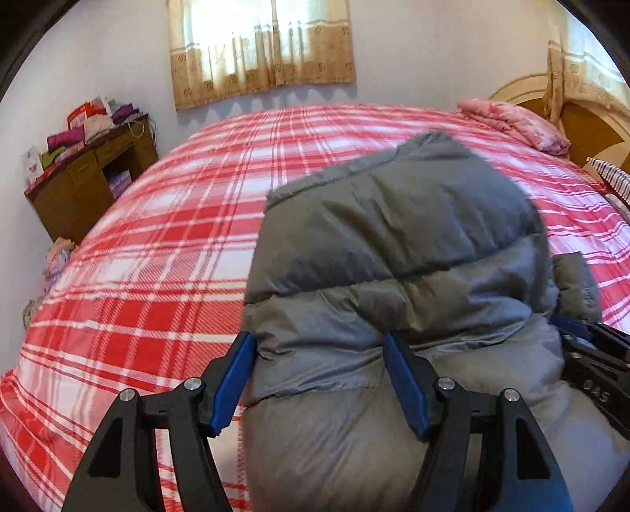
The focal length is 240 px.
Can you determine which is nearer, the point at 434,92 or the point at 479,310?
the point at 479,310

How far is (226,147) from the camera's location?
0.535 m

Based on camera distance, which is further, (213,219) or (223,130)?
(223,130)

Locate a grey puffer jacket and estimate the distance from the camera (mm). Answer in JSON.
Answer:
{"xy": [393, 252], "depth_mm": 111}

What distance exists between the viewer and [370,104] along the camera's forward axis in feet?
3.242

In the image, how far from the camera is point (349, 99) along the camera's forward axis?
1.656 metres

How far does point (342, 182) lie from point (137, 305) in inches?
8.30

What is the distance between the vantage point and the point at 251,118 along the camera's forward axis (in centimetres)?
86.9

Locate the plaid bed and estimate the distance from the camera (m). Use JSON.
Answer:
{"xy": [156, 244], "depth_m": 0.252}

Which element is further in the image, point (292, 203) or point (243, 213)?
point (243, 213)

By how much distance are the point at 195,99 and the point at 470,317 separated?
2.232 metres

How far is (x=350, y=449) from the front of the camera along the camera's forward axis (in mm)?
75

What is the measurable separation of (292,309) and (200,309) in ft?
0.359

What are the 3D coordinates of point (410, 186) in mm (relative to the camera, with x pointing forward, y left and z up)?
(113, -48, 44)

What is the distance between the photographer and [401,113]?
0.801 m

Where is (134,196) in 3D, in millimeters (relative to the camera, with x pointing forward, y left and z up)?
(394, 393, 160)

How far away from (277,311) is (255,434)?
0.196 ft

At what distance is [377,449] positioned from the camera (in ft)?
0.241

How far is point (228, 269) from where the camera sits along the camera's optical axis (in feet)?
0.702
